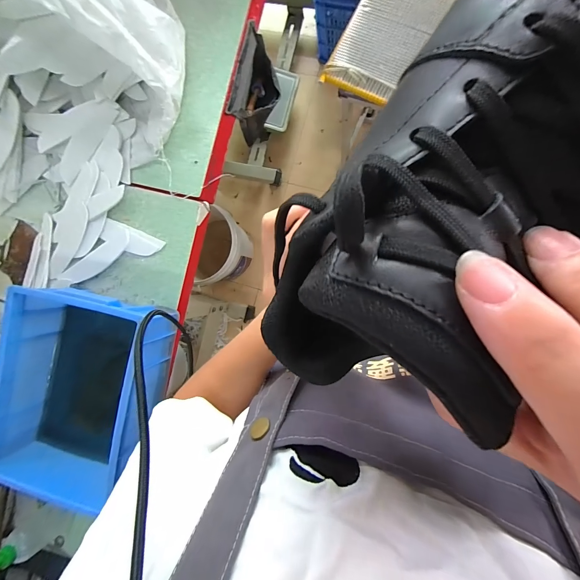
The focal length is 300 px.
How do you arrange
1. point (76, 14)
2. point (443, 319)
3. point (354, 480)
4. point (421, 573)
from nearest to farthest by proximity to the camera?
point (443, 319) < point (421, 573) < point (354, 480) < point (76, 14)

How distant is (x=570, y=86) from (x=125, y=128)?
2.319 ft

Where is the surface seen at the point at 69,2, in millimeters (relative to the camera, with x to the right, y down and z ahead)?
(-322, -423, 418)

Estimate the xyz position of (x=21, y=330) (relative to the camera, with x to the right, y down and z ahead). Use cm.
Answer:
(-46.7, 6.9, 52.1)

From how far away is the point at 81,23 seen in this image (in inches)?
17.18

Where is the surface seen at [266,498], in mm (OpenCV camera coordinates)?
(-13, 118, 175)

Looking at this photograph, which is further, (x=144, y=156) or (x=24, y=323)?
(x=144, y=156)

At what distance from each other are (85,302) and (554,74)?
0.587 meters

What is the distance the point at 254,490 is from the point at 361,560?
0.063 m

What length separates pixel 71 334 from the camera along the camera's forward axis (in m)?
0.613

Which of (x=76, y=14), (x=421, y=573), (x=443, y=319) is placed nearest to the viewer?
(x=443, y=319)

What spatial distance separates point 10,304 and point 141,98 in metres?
0.453

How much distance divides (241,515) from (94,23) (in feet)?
2.151

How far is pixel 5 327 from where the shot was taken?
1.666 ft

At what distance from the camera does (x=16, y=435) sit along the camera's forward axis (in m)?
0.564

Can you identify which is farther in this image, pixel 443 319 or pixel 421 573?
pixel 421 573

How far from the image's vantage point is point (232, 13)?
565 mm

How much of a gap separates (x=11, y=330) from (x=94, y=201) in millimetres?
272

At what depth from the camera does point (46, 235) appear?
611mm

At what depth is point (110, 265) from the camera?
23.85 inches

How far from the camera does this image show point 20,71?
51.9 centimetres

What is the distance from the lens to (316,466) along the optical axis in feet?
0.611
